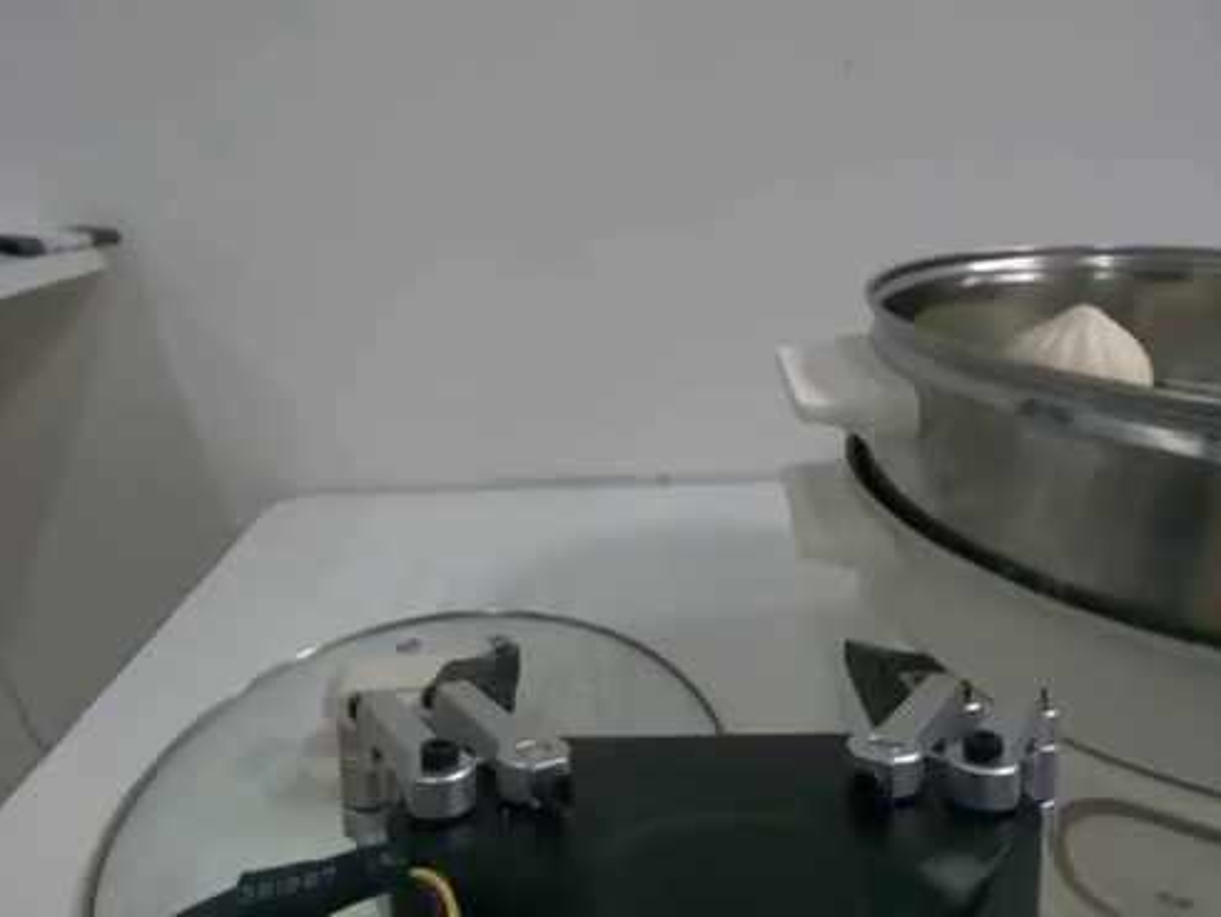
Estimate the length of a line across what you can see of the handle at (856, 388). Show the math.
Physical span ≈ 4.5 cm
Edge pixels: (787, 396), (908, 382)
Apparent span = sqrt((908 - 787)^2 + (396 - 382)^2) = 122 px
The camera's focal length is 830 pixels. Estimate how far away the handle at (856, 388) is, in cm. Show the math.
Distance from the camera = focal length * physical span / apparent span = 830 * 4.5 / 122 = 30.6 cm
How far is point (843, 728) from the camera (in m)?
0.421
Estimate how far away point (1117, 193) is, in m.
0.613
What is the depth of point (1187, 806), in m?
0.262
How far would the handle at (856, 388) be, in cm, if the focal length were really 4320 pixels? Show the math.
Distance from the camera = focal length * physical span / apparent span = 4320 * 4.5 / 122 = 159.3 cm
